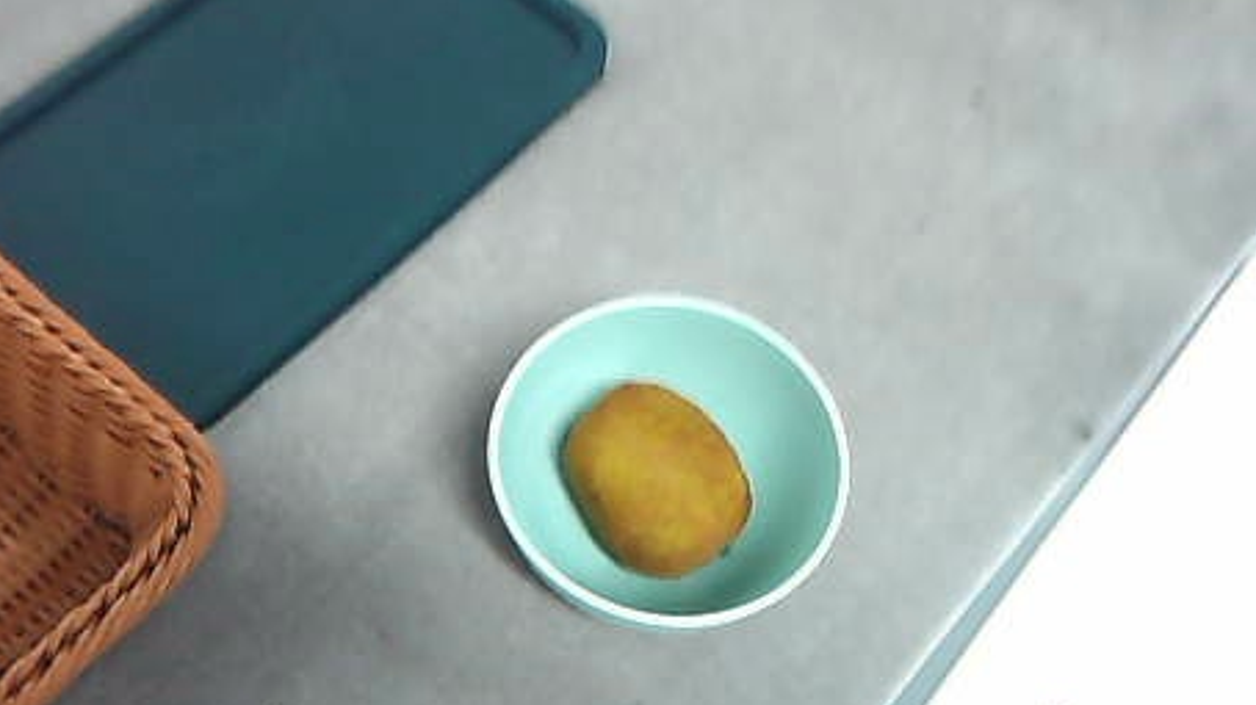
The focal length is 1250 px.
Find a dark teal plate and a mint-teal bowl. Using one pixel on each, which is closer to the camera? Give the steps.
Dark teal plate: at (211, 181), depth ≈ 51.0 cm
Mint-teal bowl: at (709, 352), depth ≈ 46.0 cm
Comparison: 46.0 < 51.0
Answer: mint-teal bowl
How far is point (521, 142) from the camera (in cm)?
52.9
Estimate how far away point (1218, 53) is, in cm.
57.8
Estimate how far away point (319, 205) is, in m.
0.508
